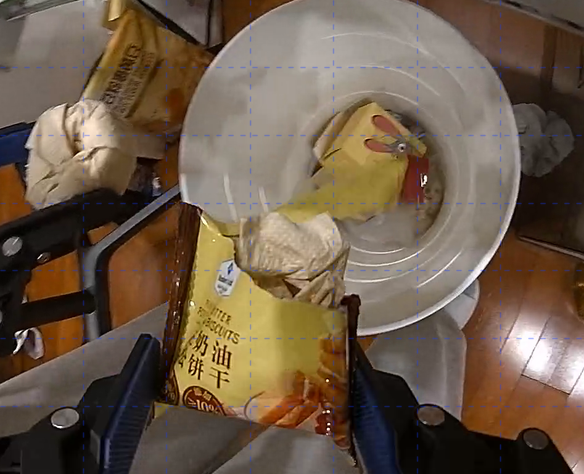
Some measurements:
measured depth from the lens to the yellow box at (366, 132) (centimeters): 39.8
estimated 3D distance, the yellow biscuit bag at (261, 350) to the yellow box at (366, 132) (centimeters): 35.5
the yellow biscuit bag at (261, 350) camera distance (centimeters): 8.5
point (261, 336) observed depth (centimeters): 8.6
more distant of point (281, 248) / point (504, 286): point (504, 286)
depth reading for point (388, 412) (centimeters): 7.7
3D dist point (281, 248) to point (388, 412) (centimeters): 4.9
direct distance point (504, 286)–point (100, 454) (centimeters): 74.9
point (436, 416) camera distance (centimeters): 7.6
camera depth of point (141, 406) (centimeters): 8.7
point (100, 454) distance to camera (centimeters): 6.0
